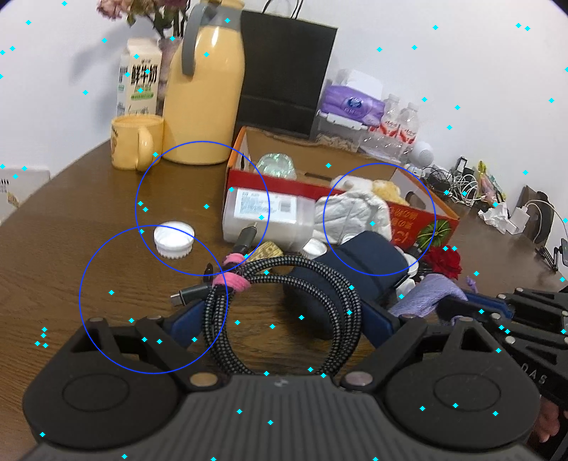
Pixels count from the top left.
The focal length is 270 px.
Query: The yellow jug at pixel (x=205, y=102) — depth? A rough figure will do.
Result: around 38 centimetres
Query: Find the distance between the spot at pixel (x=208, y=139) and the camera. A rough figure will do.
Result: around 42 centimetres
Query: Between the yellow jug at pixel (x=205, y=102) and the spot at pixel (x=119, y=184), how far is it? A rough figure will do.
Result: around 19 centimetres
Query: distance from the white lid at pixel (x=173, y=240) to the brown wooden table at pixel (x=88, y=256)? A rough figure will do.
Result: around 9 centimetres
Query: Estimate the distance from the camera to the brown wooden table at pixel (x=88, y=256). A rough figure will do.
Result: around 21 centimetres
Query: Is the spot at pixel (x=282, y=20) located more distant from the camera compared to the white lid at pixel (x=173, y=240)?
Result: yes
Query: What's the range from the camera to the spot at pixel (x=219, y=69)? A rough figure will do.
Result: around 36 centimetres
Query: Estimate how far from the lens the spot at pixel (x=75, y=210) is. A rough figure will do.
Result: around 26 centimetres
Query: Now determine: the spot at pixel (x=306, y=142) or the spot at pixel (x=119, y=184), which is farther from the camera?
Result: the spot at pixel (x=306, y=142)
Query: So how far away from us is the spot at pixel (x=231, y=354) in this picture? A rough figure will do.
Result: around 12 centimetres
